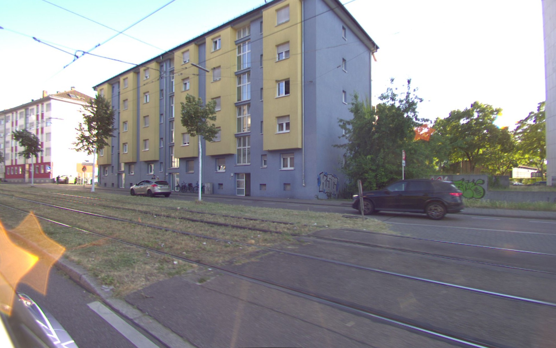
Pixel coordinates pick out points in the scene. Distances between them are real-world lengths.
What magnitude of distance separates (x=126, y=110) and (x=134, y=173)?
8.07 meters

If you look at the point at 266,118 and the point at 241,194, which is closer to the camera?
the point at 266,118

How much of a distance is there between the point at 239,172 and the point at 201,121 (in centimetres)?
1060

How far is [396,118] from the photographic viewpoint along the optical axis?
62.0ft

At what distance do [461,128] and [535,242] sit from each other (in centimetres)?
3621

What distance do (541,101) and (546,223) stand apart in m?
38.7

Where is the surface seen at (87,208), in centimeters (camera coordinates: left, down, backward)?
(805, 151, -1249)

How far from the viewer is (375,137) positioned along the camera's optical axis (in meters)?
18.2

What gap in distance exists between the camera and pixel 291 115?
21.7 m

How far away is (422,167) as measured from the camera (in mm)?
18471

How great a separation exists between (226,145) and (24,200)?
14397 millimetres

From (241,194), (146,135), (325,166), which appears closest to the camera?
(325,166)

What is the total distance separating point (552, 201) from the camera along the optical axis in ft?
52.2

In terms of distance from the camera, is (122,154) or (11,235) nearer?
(11,235)

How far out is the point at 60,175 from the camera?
55425mm

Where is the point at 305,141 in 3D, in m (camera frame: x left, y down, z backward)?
(-2.36, -2.28, -21.58)

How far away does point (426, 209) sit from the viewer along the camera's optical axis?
39.4 feet

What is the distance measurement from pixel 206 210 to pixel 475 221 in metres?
10.7

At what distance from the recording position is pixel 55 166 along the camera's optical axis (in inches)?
2157

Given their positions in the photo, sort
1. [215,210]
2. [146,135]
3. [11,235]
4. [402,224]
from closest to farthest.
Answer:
1. [11,235]
2. [402,224]
3. [215,210]
4. [146,135]

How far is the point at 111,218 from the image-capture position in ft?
32.1

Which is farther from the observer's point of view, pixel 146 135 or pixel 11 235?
pixel 146 135

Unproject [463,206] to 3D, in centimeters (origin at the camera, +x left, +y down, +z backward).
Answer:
(-742, 128, -1131)
